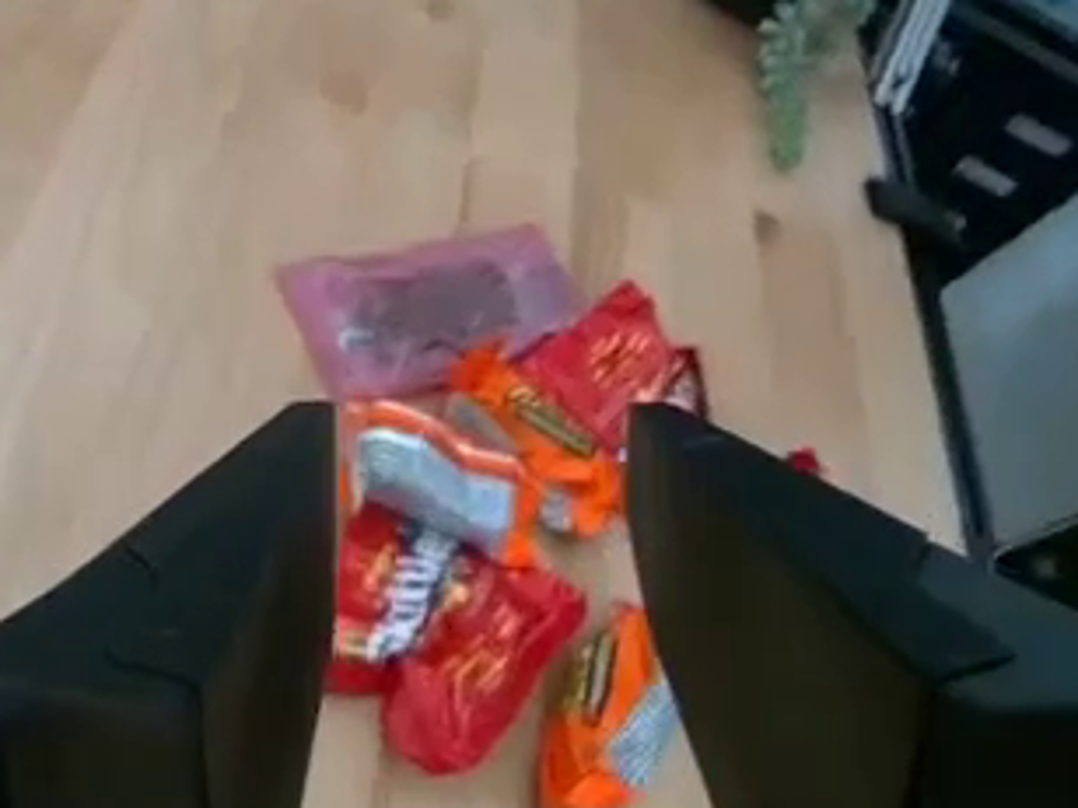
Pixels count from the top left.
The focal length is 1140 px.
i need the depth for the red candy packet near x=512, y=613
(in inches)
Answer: Around 13 in.
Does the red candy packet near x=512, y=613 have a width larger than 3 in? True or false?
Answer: False.
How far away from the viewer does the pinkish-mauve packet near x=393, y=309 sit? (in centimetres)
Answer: Around 38 cm.
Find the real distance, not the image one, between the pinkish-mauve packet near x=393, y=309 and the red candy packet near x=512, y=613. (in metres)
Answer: Around 0.11 m.
